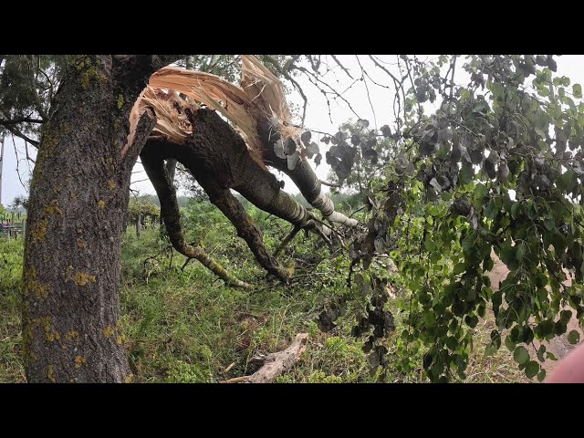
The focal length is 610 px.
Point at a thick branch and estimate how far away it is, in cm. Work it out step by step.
Position in the image: (175, 217)
Edge pixels: (140, 155), (246, 288)
Apparent size = sqrt((246 - 140)^2 + (288 - 155)^2) = 170 px
True size: about 120.4 cm
Distance from the camera = focal length * true size / apparent size = 610 * 120.4 / 170 = 432.0 cm
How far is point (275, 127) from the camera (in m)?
3.563
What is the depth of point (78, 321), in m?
2.491
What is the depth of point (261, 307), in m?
5.445
